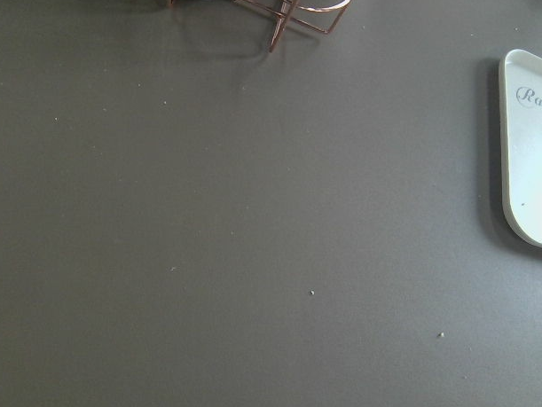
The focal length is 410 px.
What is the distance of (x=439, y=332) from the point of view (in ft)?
1.060

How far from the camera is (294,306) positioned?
292 mm

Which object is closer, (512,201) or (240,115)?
(240,115)

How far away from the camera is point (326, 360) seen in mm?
288

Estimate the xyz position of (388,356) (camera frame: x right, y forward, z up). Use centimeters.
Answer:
(8.7, 30.4, -11.3)

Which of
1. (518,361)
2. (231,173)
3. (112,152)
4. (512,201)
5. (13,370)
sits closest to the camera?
(13,370)

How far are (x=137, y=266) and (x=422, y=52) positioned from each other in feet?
1.109

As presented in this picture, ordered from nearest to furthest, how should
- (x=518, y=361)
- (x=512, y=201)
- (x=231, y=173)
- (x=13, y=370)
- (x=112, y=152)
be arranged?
(x=13, y=370) → (x=112, y=152) → (x=231, y=173) → (x=518, y=361) → (x=512, y=201)

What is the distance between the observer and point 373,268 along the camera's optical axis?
1.054 feet

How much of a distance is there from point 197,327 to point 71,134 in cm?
15.4

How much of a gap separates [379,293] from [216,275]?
127mm

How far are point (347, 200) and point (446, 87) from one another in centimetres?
17.6

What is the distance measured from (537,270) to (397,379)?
18.2cm

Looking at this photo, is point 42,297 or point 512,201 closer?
point 42,297

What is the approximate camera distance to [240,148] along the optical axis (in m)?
0.316

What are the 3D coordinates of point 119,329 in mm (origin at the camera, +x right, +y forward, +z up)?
(-93, 253, -77)

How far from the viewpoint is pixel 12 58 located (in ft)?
0.921

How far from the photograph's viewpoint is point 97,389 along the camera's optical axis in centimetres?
23.9

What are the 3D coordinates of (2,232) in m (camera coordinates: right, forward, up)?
(-0.162, 0.248, -0.018)

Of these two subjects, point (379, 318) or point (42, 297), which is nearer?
point (42, 297)

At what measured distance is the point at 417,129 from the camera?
0.379 m

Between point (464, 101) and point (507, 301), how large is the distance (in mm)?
195

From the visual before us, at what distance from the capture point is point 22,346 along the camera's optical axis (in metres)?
0.234
